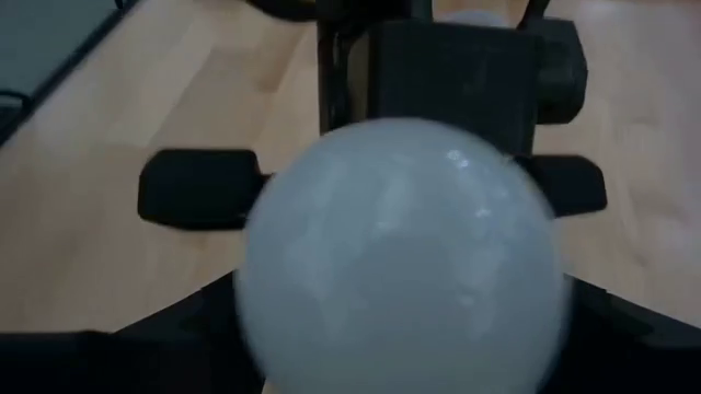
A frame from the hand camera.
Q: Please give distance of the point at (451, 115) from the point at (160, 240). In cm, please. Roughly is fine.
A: 24
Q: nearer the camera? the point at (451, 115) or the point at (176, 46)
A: point at (451, 115)
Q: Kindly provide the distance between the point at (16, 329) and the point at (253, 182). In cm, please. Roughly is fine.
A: 21
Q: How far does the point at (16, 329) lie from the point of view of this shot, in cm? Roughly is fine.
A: 22
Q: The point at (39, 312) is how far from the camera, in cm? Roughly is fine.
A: 23
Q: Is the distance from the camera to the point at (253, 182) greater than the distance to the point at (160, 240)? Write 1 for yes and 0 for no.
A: 0
